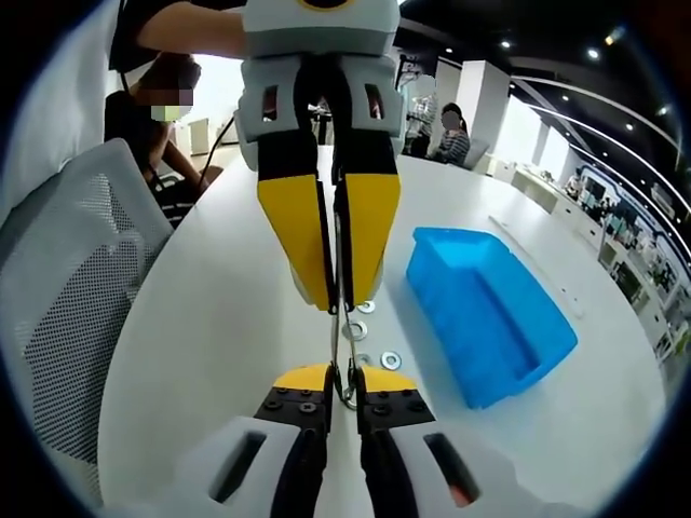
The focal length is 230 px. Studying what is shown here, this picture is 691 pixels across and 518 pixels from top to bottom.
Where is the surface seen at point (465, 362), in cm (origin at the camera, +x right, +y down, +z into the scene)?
(8.6, 7.0, 13.7)

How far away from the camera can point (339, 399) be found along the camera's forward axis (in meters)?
0.127

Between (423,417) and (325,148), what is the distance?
72.6cm

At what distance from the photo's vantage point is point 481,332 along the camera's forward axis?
0.126m

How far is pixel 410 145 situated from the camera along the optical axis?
2108 mm

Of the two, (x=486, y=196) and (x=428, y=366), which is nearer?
(x=428, y=366)

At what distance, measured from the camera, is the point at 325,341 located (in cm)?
16.0

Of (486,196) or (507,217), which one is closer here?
(507,217)

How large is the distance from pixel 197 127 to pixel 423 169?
4056mm

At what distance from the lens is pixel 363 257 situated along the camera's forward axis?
7.6 centimetres

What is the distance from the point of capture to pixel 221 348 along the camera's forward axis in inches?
5.46

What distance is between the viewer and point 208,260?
20.5 cm

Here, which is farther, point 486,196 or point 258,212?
point 486,196

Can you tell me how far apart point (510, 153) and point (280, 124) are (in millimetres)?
5539

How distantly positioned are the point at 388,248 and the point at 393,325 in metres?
0.110

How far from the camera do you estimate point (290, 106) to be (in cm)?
7.6

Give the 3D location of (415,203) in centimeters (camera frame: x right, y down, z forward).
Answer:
(12.4, -11.0, 39.1)
